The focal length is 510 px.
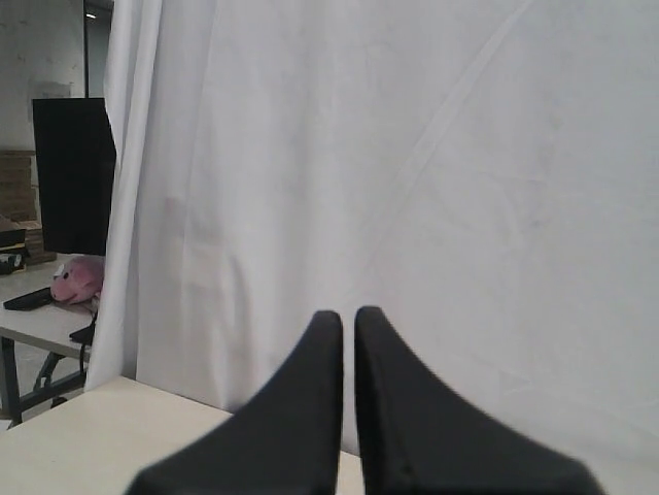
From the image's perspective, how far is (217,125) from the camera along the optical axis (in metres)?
0.793

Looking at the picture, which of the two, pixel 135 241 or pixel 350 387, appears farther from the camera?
pixel 135 241

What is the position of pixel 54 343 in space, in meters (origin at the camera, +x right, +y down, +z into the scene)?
(-0.609, 0.258, 1.136)

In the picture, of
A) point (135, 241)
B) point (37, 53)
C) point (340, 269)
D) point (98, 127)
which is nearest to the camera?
point (340, 269)

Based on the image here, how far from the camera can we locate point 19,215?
433.6cm

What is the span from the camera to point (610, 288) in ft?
2.042

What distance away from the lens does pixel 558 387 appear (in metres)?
0.660

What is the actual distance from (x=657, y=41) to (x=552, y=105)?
0.408 ft

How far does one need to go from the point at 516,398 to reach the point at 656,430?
0.531ft

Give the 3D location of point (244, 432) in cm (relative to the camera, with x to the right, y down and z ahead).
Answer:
(-1.1, 2.7, 6.7)

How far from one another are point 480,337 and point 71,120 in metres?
1.030

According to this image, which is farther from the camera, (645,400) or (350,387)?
(350,387)

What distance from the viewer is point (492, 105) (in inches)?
25.58

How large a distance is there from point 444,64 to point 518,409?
0.468 meters

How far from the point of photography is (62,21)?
14.795ft

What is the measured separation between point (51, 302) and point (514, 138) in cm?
123.8

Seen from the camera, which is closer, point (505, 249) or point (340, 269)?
point (505, 249)

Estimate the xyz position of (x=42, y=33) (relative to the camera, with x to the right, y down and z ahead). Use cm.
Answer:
(-244.5, -165.6, 438.0)

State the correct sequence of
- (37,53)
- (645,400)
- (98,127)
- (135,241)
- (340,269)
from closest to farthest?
(645,400), (340,269), (135,241), (98,127), (37,53)

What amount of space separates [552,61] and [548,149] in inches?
4.11

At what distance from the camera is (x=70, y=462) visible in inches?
28.71

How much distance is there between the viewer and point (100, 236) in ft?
3.994

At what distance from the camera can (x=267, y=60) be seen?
2.493 ft
